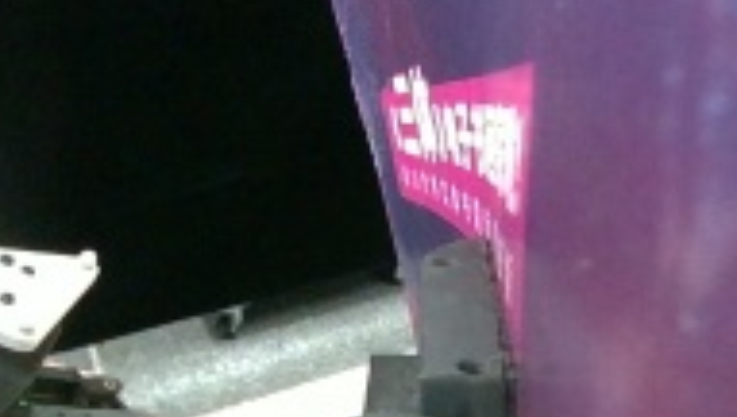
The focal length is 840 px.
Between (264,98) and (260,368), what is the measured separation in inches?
19.80

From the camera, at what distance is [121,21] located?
1238mm

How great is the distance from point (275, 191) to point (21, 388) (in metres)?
1.194

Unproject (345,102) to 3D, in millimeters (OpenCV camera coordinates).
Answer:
(-35, -179, 1450)

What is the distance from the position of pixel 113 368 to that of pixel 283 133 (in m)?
0.560

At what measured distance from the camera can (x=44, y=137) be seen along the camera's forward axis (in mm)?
1259

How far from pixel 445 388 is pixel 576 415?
2.4cm

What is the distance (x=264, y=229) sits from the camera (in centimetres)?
148.6

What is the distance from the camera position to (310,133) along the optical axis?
4.737ft

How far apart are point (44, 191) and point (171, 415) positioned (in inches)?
16.95

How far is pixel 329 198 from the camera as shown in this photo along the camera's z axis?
1517mm

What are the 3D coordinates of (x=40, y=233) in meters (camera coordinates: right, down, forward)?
(-0.491, 0.040, 1.315)

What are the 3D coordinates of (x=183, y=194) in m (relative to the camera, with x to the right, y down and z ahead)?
(-0.295, -0.020, 1.392)

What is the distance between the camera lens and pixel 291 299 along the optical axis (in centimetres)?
177.4

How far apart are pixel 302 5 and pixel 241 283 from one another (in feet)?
1.629

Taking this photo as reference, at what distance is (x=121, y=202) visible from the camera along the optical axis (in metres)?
1.353

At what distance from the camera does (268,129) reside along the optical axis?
1407 millimetres

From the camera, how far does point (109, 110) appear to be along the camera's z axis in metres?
1.283
